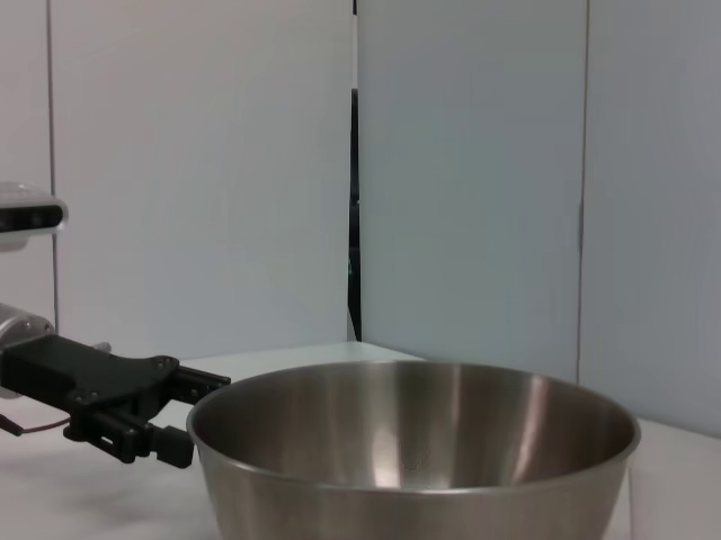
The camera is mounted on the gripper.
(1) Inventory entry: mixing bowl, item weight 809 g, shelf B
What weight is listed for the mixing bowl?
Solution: 809 g
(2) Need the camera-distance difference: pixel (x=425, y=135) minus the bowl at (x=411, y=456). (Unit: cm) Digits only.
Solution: 45.9
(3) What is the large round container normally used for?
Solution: Mixing or holding food
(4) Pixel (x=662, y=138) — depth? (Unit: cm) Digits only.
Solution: 62.6
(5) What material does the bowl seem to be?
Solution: Metal
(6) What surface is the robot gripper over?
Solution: It is over a plain white tabletop with pale panels behind it.
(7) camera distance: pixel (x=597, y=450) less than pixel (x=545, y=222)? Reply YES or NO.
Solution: YES
